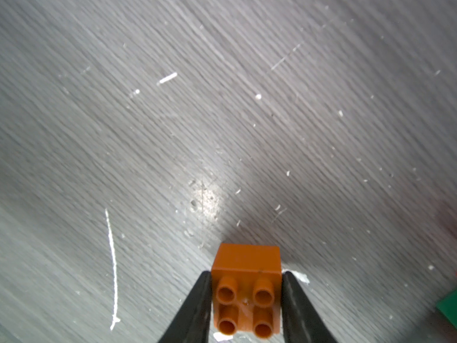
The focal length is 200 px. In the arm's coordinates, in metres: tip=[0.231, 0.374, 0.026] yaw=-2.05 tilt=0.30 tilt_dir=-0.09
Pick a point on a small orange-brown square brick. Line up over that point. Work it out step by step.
Small orange-brown square brick: at (246, 264)
Where the gripper would land: (251, 280)
Offset right in the picture ≈ -0.002 m
Offset up in the picture ≈ 0.012 m
Picture right, in the arm's axes = (cos(yaw), sin(yaw)) = (cos(-2.05), sin(-2.05)) = (-0.461, -0.887)
Picture up, in the arm's axes = (-sin(yaw), cos(yaw)) = (0.887, -0.461)
Move = offset right * picture right + offset up * picture up = -0.002 * (-0.461, -0.887) + 0.012 * (0.887, -0.461) = (0.012, -0.004) m
Target = tip + move = (0.231, 0.374) + (0.012, -0.004) = (0.243, 0.370) m
Length of the move = sqrt(0.012^2 + (-0.004)^2) = 0.013 m
Lined up to begin with (within 0.02 m)? 0.013 < 0.02, so yes
